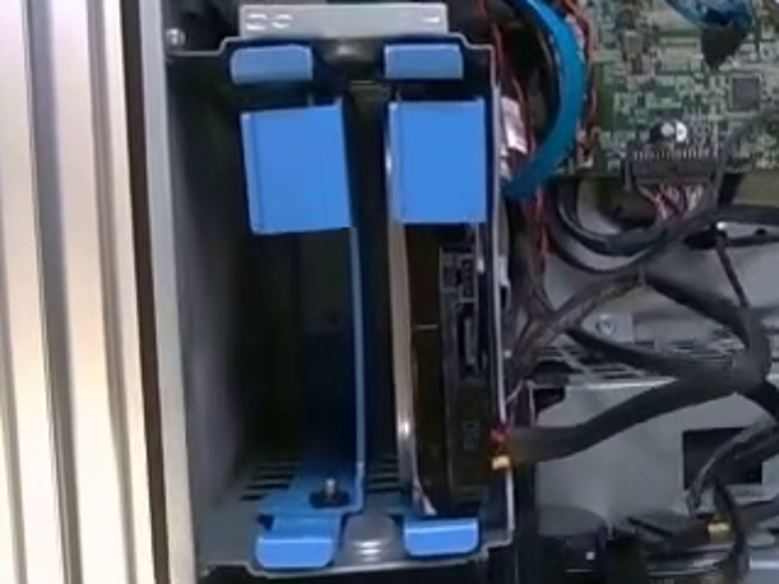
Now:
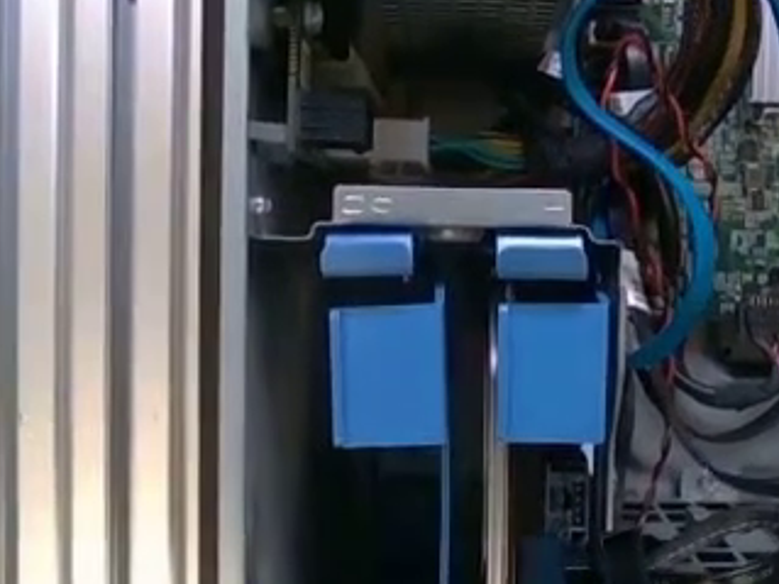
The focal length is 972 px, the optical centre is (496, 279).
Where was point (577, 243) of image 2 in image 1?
[454, 48]
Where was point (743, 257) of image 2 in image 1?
[626, 117]
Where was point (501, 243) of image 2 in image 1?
[388, 49]
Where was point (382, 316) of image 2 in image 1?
[287, 117]
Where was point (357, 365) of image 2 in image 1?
[269, 161]
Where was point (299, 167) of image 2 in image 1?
[209, 11]
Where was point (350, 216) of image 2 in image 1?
[254, 31]
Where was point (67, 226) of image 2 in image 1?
out of view
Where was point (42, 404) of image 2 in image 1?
out of view
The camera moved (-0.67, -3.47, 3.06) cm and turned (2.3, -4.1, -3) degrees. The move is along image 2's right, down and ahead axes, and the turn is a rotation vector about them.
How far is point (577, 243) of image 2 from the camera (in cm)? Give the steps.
In image 1: (454, 48)
Lens distortion: small
Without the rotation = (454, 48) rotated by (-2.3, 4.1, 3) degrees = (535, 89)
Shift in y = 89 - 243 = -154 px
Pixels from centre = 89 - 279 = -190 px
Depth = (focal length × move down - pixels from centre × move ahead) / shift = (972 × (-3.47) - (-190) × 3.06) / (-154) = (-3372.84 - (-581.4)) / (-154) = -2791.44 / (-154) = 18.1 cm
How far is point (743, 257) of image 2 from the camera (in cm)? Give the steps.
In image 1: (626, 117)
Lens distortion: small
Without the rotation = (626, 117) rotated by (-2.3, 4.1, 3) degrees = (704, 164)
Shift in y = 164 - 257 = -93 px
Pixels from centre = 164 - 279 = -115 px
Depth = (focal length × move down - pixels from centre × move ahead) / shift = (972 × (-3.47) - (-115) × 3.06) / (-93) = (-3372.84 - (-351.9)) / (-93) = -3020.94 / (-93) = 32.5 cm
